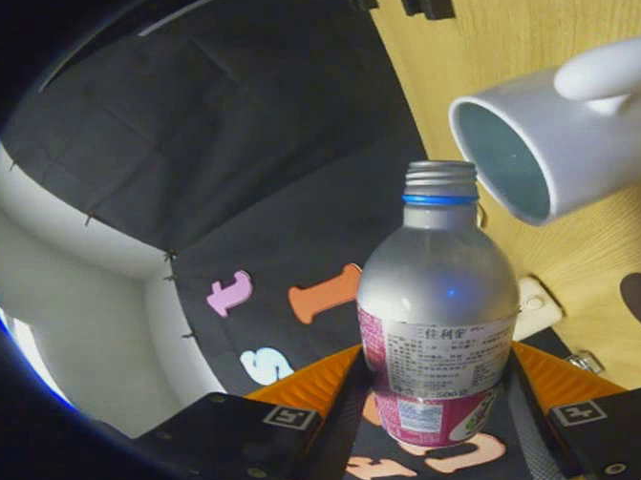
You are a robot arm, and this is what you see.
point-to-point distance the spot at pixel x=295, y=260–the silver bottle at x=437, y=302:
97.6 centimeters
the spot at pixel x=212, y=384 to the spot at pixel x=416, y=434 dist:
146.9 centimeters
the silver bottle at x=437, y=302 distance to camera:
9.1 centimeters
far object the spot at pixel x=416, y=434 vs the spot at pixel x=295, y=260:
The spot at pixel x=295, y=260
the spot at pixel x=297, y=398 camera depth:
9.8 centimeters
the spot at pixel x=328, y=245 to the spot at pixel x=297, y=398 straight line:
92.4 centimeters
